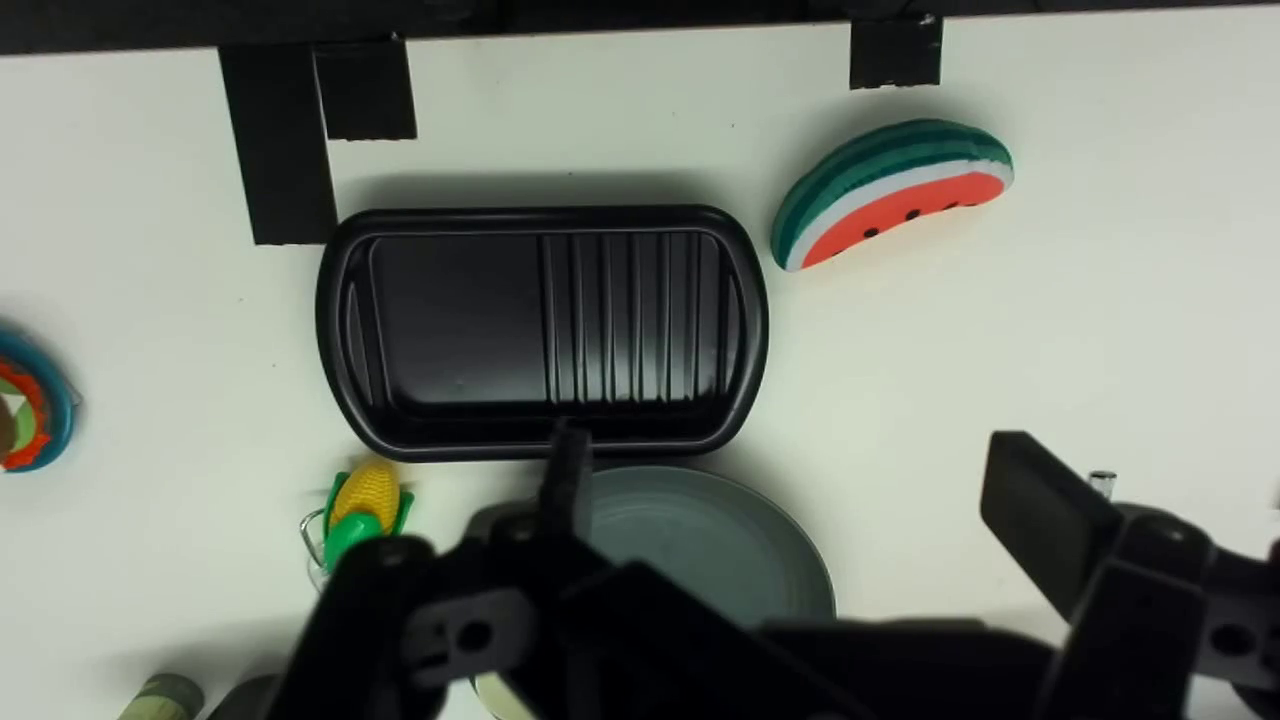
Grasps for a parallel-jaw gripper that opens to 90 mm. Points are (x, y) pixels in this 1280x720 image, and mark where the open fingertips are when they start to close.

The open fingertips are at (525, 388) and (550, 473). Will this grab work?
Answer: Yes

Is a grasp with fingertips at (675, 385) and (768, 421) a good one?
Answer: Yes

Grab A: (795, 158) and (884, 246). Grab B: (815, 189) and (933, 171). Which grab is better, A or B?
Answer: A

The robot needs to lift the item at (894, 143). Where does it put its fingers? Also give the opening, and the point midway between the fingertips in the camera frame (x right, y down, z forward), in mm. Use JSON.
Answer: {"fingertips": [[860, 117], [892, 237]], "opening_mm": 71, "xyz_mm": [130, -102, 409]}

